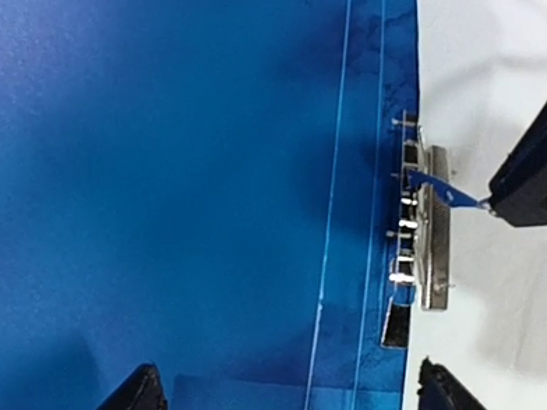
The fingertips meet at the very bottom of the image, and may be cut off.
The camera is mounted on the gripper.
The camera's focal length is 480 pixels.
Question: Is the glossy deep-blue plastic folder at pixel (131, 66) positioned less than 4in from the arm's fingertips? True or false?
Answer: false

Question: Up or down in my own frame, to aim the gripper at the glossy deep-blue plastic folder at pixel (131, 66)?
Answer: up

